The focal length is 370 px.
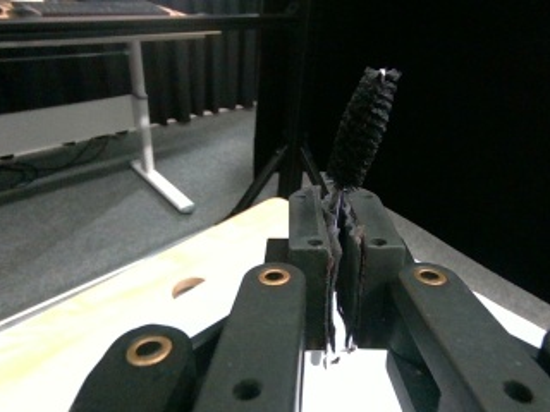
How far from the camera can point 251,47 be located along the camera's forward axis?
98.67 inches

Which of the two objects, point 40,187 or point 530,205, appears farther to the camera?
point 40,187

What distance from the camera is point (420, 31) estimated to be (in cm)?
105.6

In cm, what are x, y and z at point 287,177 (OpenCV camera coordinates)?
(5.8, -12.3, 162.0)

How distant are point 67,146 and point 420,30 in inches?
71.49

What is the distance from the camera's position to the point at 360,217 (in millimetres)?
88

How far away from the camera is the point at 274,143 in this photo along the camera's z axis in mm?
1556

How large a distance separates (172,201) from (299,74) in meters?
0.766

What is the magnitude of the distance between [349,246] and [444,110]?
1137 millimetres

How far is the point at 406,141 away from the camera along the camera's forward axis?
1201 millimetres

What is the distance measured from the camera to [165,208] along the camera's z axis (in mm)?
1663

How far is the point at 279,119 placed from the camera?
1501 millimetres

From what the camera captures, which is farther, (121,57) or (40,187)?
(121,57)

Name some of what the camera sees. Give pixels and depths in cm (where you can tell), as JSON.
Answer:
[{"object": "black bristle brush", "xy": [365, 129]}, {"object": "white sheet", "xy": [322, 387], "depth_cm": 36.0}]

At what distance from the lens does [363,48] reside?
1.214m

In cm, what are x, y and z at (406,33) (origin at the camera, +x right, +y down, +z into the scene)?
(39.3, -51.6, 108.9)

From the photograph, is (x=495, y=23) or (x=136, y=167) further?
(x=136, y=167)
